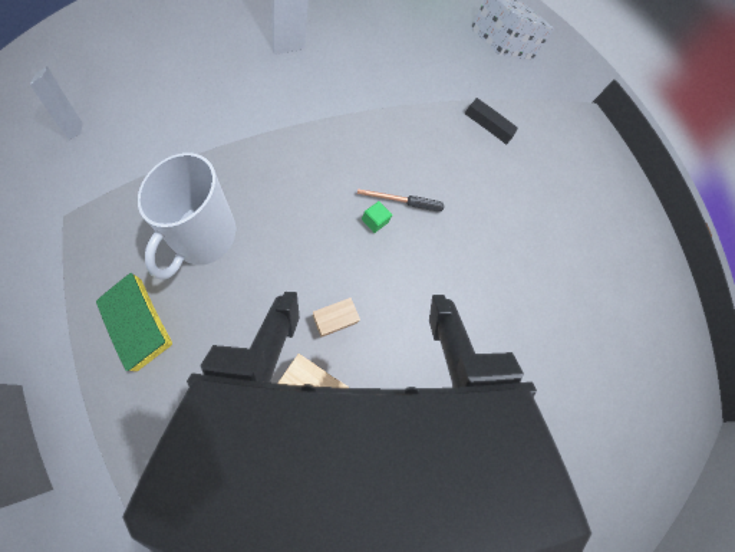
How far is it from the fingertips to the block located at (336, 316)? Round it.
14 centimetres
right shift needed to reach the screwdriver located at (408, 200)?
yes
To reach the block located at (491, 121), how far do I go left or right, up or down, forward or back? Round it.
right: 21 centimetres, up: 12 centimetres, forward: 38 centimetres
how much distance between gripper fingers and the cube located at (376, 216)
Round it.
20 centimetres
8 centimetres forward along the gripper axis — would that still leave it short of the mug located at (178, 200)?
yes
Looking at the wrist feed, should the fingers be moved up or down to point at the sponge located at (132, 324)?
down
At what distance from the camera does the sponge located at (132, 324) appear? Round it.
26 centimetres
